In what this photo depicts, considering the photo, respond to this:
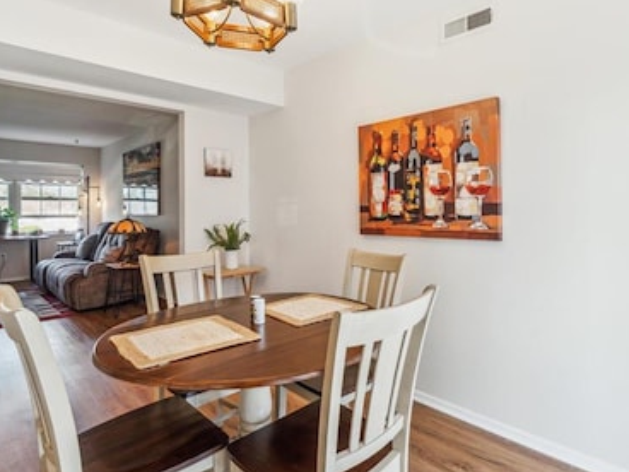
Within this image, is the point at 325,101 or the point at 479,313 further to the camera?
the point at 325,101

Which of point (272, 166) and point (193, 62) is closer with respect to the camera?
point (193, 62)

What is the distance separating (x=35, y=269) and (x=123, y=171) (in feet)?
7.19

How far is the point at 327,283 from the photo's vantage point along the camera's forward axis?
3.31 meters

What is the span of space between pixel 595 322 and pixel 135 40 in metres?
3.22

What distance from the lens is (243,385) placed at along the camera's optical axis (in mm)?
1234

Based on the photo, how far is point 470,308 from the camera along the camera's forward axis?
2345mm

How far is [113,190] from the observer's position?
7.33 metres

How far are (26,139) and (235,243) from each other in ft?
17.8

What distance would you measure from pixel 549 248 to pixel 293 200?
218 centimetres

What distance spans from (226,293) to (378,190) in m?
2.07

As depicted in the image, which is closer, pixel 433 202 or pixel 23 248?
pixel 433 202

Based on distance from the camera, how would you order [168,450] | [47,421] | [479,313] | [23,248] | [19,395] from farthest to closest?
[23,248], [19,395], [479,313], [168,450], [47,421]

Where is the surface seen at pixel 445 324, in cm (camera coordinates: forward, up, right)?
(249, -52, 81)

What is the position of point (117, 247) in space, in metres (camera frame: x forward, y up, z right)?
(5.57, -0.11, -2.38)

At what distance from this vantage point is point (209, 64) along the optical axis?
328 cm

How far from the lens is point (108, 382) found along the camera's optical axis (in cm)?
318

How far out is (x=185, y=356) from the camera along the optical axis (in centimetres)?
146

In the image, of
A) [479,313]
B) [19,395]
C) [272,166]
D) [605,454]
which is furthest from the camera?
[272,166]

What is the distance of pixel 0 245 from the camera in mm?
7436

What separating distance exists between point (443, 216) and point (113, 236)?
4.74 meters

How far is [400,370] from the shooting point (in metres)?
1.23

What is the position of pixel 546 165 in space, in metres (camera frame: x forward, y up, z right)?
(1.95, 0.36, 1.17)
